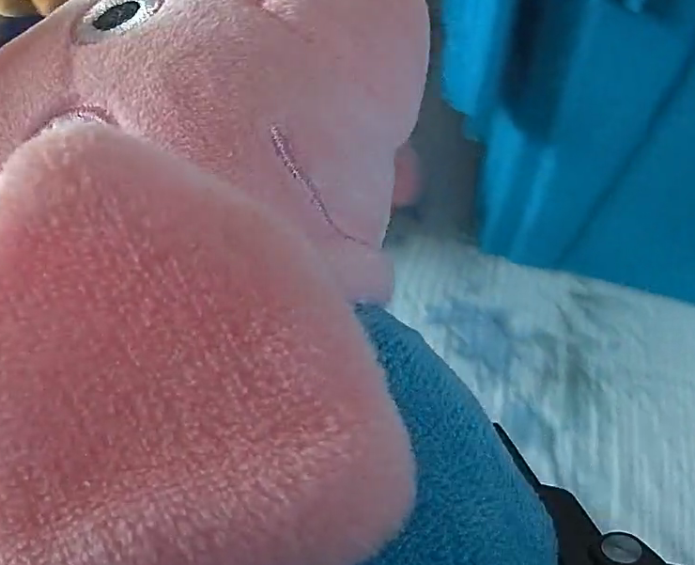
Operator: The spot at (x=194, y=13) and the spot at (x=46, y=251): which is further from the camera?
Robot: The spot at (x=194, y=13).
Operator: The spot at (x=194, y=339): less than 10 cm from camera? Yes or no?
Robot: Yes.
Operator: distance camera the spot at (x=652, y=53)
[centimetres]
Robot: 23.9 cm.
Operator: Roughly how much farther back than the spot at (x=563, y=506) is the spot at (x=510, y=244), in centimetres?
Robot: 26.9 cm.
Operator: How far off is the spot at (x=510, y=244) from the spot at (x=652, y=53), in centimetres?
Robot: 15.4 cm.
